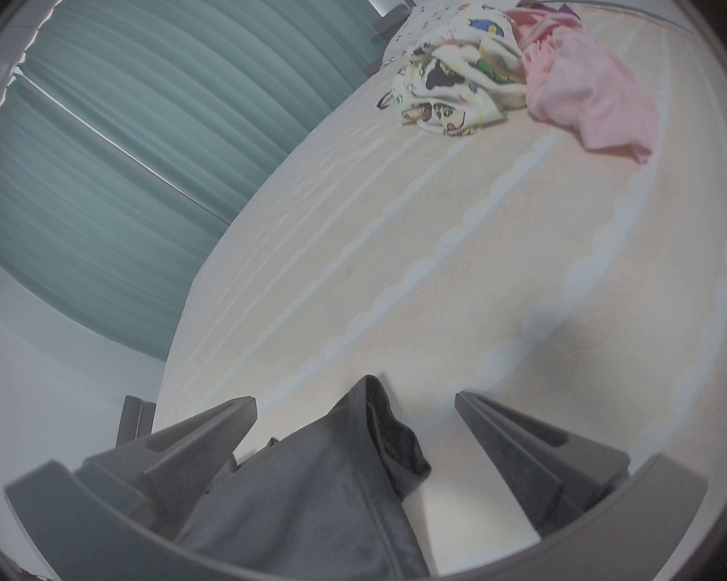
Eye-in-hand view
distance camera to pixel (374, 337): 144 mm.
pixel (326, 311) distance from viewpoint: 186 mm.
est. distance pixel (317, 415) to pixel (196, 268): 1736 mm.
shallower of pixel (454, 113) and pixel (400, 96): Pixel (454, 113).
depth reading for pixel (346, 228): 229 mm.
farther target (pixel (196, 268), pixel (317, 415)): Pixel (196, 268).
